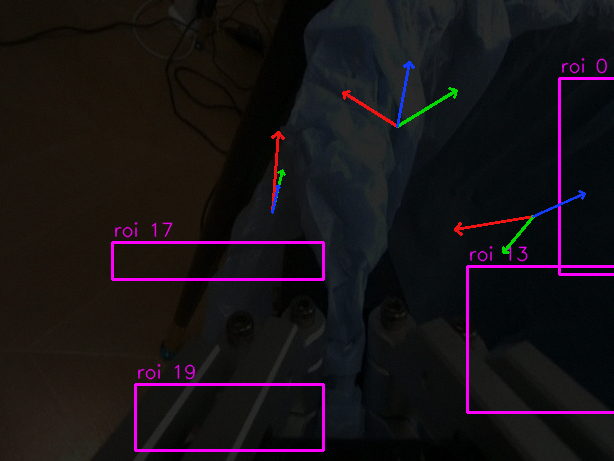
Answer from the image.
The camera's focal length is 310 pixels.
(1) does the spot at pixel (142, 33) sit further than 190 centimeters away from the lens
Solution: No
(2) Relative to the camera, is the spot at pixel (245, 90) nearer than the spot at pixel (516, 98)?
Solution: No
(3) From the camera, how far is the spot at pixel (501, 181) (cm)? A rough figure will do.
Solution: 17
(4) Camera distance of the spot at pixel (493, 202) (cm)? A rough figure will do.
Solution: 18
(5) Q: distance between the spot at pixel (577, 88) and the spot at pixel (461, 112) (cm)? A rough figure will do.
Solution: 6
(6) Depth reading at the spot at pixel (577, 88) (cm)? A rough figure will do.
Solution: 14
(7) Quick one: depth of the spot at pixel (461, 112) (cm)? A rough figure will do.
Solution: 14
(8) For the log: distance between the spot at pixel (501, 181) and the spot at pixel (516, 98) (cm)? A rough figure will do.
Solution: 3
